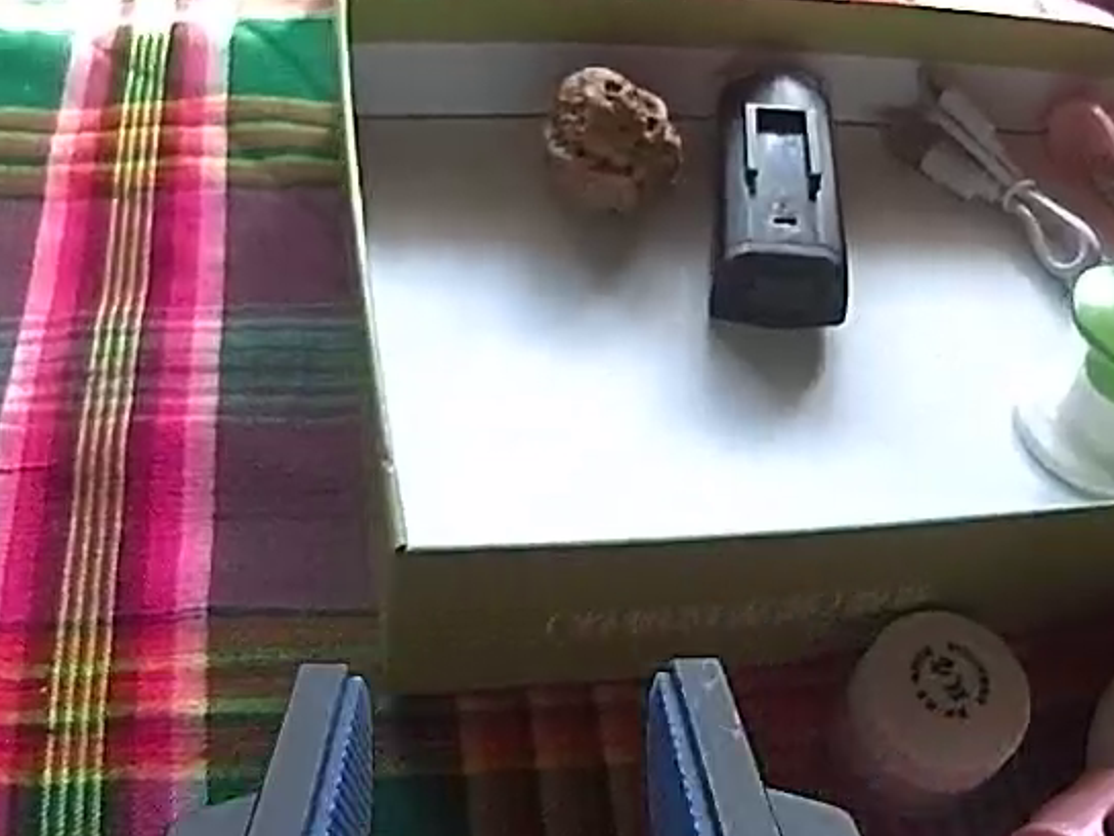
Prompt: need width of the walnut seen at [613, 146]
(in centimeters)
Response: about 2.8 cm

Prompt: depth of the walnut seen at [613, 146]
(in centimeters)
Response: about 24.1 cm

